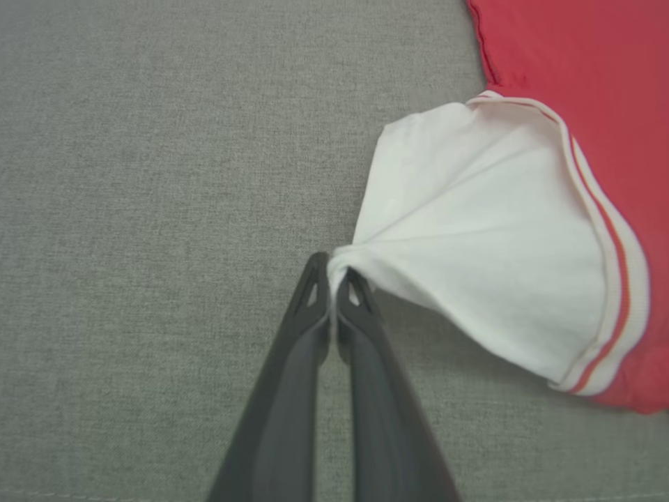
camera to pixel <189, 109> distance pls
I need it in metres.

That's 0.178 m.

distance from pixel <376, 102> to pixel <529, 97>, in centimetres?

My estimate is 7.6 cm.

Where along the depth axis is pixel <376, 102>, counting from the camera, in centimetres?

18.3 cm or so.

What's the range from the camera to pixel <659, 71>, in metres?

0.187 m from the camera.

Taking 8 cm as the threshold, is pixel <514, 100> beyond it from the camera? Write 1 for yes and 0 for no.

1

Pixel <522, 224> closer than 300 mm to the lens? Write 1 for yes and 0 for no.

1

